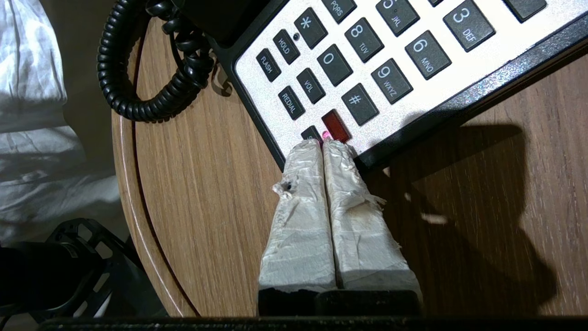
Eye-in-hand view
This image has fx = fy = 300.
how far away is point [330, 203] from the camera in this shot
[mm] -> ~93 mm.
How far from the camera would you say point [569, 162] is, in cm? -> ~12.4 cm.
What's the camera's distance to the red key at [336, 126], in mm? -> ~127 mm.
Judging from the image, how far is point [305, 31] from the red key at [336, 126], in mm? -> ~44 mm.
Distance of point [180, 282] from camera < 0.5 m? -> Yes.
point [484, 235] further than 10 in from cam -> No.
